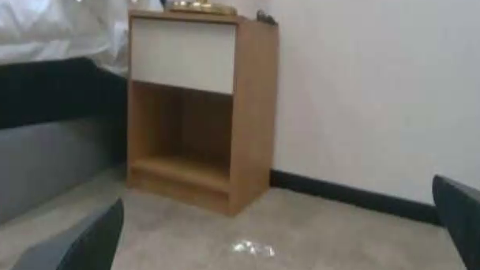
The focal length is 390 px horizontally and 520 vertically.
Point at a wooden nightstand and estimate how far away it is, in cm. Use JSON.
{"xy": [202, 85], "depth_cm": 113.6}
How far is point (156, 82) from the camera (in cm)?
120.3
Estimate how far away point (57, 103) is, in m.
1.117
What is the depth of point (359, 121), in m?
1.290
